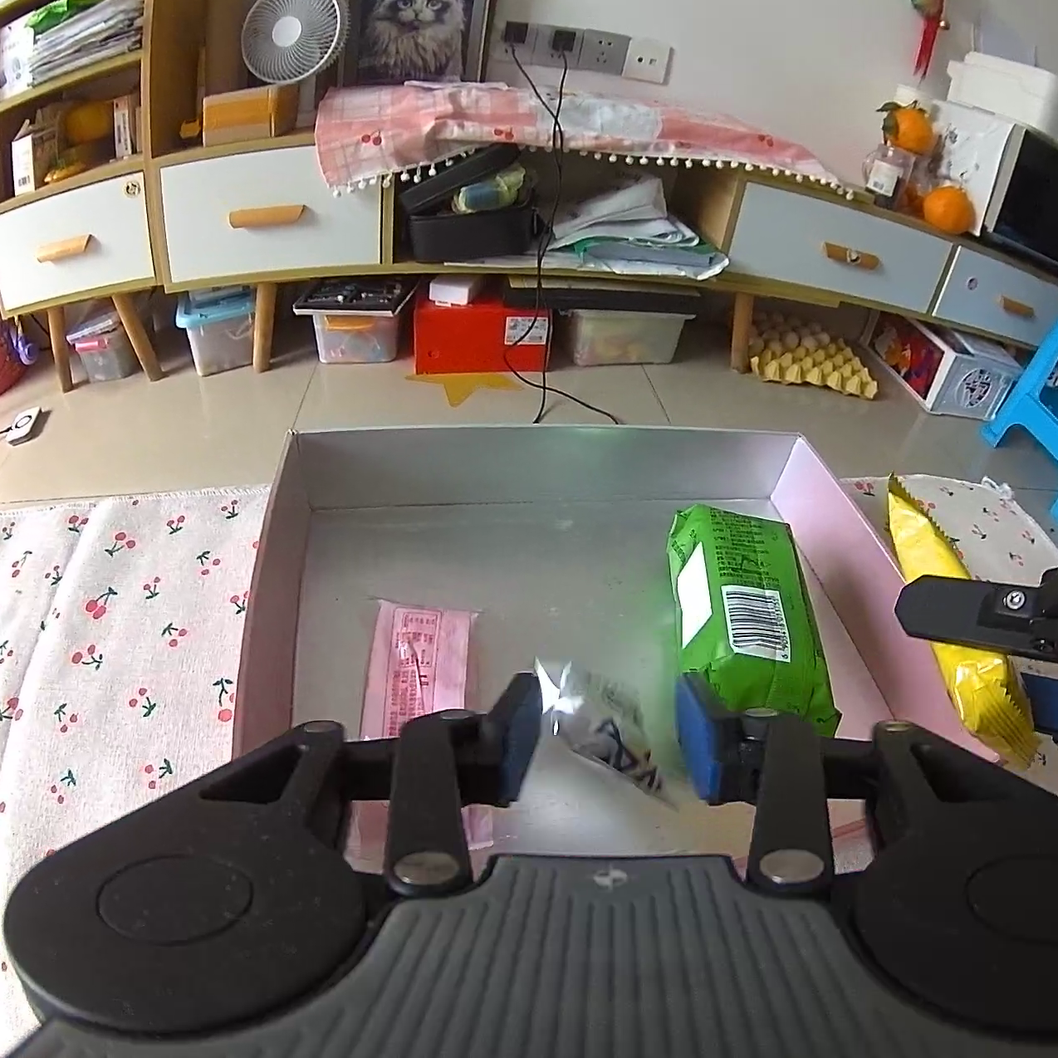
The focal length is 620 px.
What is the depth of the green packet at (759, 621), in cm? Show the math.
Actual size ≈ 4.9 cm
Opposite edges: (679, 642), (810, 608)
Size in pixels = √((810 - 679)² + (642 - 608)²) = 135 px
Depth = focal length × actual size / size in pixels = 620 × 4.9 / 135 = 22.5 cm
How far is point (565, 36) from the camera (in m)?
0.796
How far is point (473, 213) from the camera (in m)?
0.776
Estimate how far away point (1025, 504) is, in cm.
102.3
